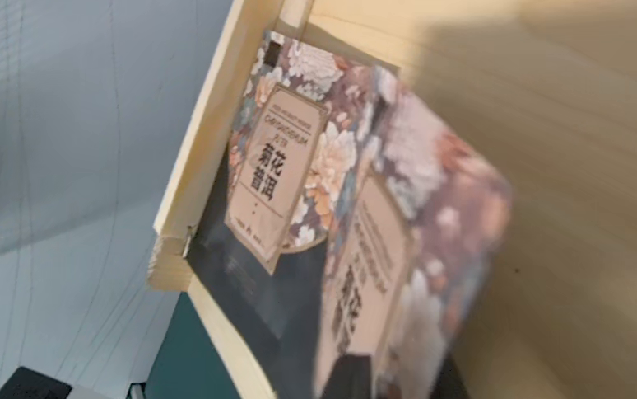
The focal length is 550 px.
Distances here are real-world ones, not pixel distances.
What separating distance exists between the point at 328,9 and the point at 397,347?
0.450ft

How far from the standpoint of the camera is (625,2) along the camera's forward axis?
94 millimetres

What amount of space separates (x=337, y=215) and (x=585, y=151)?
2.70 inches

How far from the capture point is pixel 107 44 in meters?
0.67

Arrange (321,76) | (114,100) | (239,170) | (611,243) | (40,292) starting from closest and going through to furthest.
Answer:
(611,243)
(321,76)
(239,170)
(114,100)
(40,292)

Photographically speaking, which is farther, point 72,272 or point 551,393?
point 72,272

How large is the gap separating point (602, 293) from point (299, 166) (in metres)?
0.10

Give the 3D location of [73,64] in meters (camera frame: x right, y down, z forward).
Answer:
(-0.287, -0.152, 0.670)

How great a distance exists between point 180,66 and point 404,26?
608mm

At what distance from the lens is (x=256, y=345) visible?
0.17m

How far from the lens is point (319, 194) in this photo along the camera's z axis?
160 mm

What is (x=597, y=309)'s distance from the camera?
0.09 m

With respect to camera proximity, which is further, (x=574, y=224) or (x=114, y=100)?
(x=114, y=100)

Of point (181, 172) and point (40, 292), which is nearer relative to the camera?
point (181, 172)

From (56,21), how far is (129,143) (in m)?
0.16

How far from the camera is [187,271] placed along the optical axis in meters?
0.23

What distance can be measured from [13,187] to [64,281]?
0.13m

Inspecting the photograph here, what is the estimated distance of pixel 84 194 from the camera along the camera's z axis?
73.4 centimetres

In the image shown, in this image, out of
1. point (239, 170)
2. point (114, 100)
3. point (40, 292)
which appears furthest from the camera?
point (40, 292)

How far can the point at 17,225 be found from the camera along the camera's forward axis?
72.1 cm

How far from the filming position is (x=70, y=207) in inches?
28.91

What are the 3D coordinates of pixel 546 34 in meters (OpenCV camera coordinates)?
(0.048, -0.032, 0.108)

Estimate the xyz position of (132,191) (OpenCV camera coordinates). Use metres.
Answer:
(-0.236, -0.016, 0.754)
